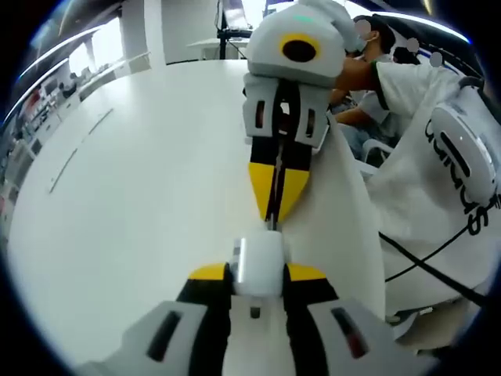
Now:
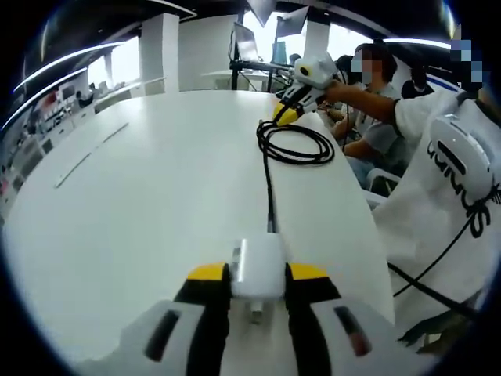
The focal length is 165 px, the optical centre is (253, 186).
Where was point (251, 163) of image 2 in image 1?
[243, 145]
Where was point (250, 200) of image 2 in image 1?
[244, 190]
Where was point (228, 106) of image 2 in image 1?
[216, 78]
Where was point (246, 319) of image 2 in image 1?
[247, 313]
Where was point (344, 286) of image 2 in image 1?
[339, 278]
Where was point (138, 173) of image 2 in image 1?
[126, 167]
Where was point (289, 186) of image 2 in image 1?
hidden
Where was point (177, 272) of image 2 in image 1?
[178, 273]
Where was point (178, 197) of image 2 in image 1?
[169, 191]
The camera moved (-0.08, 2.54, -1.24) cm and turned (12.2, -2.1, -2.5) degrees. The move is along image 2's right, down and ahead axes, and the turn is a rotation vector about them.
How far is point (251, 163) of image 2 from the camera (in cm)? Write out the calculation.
In image 1: (243, 145)
Lens distortion: small
With the camera's turn undone = (243, 145) rotated by (-12.2, 2.1, 2.5) degrees = (250, 181)
Parallax in y = 181 − 163 = 18 px
Pixels from centre = 181 − 186 = -5 px
Depth = (focal length × move down − pixels from centre × move ahead) ÷ parallax = (165 × 2.54 − (-5) × (-1.24)) ÷ 18 = (419.1 − 6.2) ÷ 18 = 412.9 ÷ 18 = 22.9 cm
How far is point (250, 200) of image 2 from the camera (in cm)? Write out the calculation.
In image 1: (244, 190)
Lens distortion: small
With the camera's turn undone = (244, 190) rotated by (-12.2, 2.1, 2.5) degrees = (249, 226)
Parallax in y = 226 − 200 = 26 px
Pixels from centre = 226 − 186 = 40 px
Depth = (focal length × move down − pixels from centre × move ahead) ÷ parallax = (165 × 2.54 − 40 × (-1.24)) ÷ 26 = (419.1 − (-49.6)) ÷ 26 = 468.7 ÷ 26 = 18.0 cm
